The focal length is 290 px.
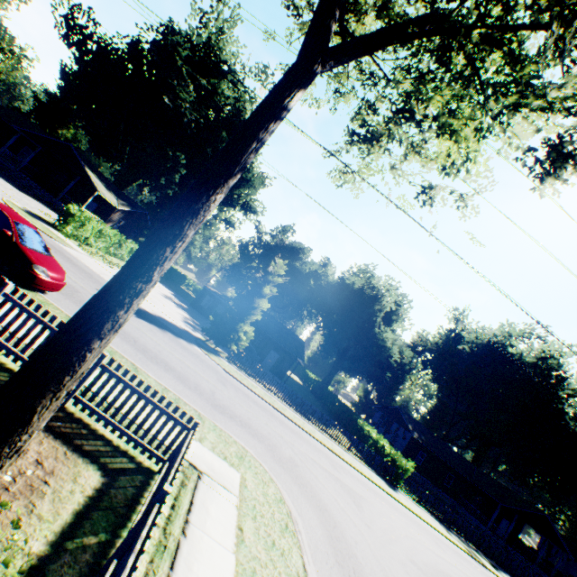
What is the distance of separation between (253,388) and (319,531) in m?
11.7

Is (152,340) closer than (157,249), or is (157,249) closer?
(157,249)

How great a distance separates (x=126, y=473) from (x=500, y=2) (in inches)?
417

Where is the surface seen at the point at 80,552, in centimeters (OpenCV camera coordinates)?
(-277, 351, 384)

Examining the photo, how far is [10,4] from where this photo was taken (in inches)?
2758

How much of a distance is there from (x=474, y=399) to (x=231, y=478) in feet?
214

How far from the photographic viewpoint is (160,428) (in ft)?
20.8

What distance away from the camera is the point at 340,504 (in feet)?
38.8

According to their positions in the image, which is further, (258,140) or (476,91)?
(476,91)

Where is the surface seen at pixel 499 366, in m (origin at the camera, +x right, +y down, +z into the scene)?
(41.87, 15.51, 57.38)

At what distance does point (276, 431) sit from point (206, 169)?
13664 millimetres

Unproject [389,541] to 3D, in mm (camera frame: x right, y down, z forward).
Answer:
(4143, 10423, 11891)

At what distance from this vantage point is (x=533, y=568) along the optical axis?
110ft

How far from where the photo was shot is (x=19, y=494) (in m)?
3.96

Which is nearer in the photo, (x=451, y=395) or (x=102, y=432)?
(x=102, y=432)

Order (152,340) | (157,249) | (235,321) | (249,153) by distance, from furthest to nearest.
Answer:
(235,321) → (152,340) → (249,153) → (157,249)

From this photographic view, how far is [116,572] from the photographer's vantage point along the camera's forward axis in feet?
10.8

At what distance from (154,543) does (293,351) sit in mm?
30509

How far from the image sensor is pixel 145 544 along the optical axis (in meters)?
3.03

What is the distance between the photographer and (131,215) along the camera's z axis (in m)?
39.7

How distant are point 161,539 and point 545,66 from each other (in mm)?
13150

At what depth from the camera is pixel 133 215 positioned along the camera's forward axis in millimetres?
40375

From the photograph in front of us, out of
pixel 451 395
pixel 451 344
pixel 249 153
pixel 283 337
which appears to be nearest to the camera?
pixel 249 153
